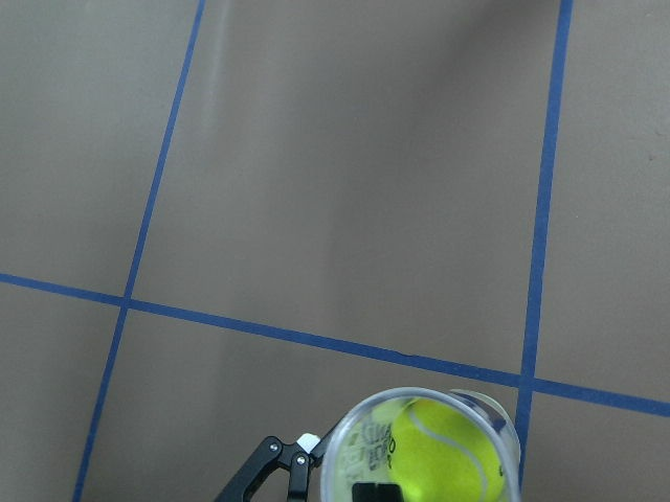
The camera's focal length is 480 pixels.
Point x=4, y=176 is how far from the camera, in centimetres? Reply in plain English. The estimated depth of point x=4, y=176 from the camera is 62.8 cm.
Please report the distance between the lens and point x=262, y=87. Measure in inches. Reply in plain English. In camera coordinates, point x=262, y=87 has a depth of 20.4 in.
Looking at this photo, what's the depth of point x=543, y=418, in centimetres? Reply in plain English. Point x=543, y=418 sits 36.2 cm from the camera.
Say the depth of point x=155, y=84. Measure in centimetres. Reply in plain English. Point x=155, y=84 lies at roughly 57.1 cm from the camera.
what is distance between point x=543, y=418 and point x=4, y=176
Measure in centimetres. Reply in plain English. The real-world distance between point x=543, y=418 and point x=4, y=176 is approximately 68.3 cm.
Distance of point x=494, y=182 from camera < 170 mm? no
